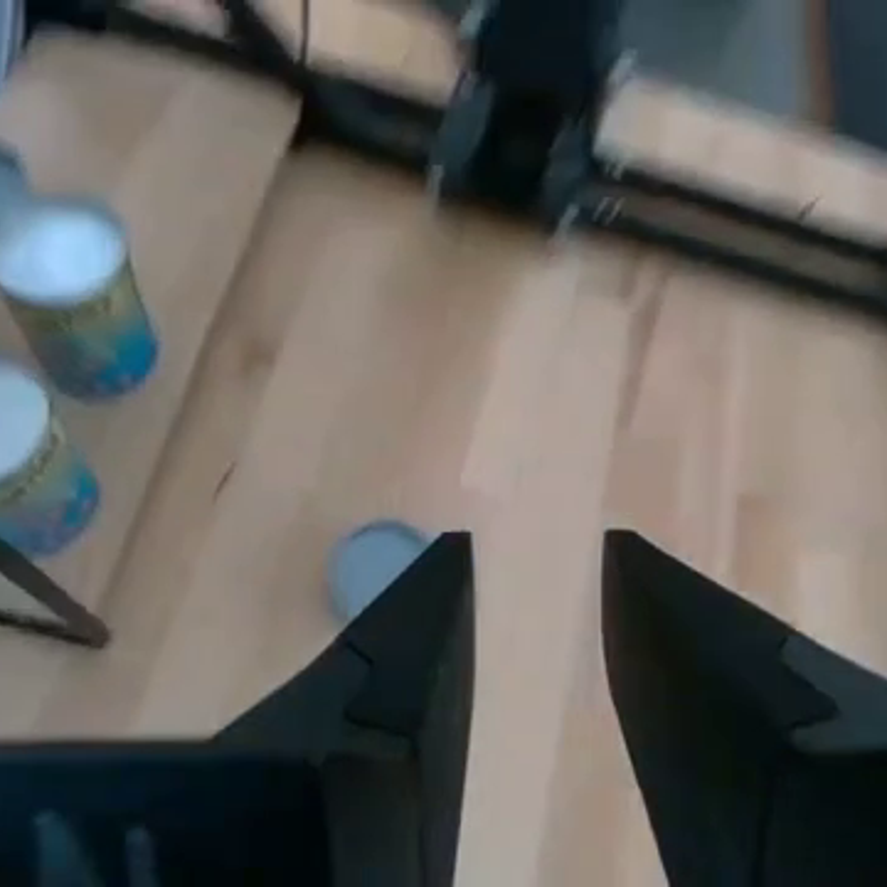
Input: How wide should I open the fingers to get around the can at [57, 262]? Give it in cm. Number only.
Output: 6
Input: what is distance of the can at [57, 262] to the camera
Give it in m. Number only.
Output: 0.39
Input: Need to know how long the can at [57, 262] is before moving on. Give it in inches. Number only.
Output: 4
